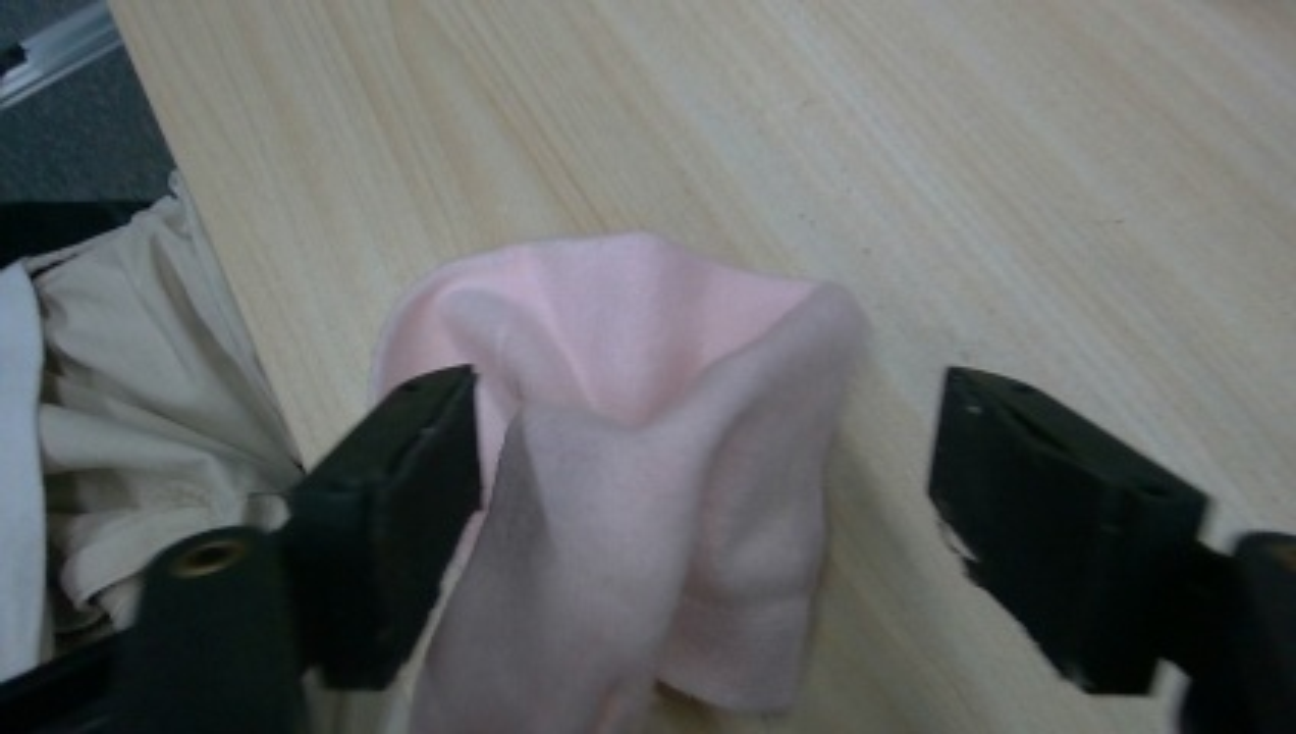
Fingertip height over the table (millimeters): 17
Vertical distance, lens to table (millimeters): 127
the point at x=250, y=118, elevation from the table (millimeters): 0
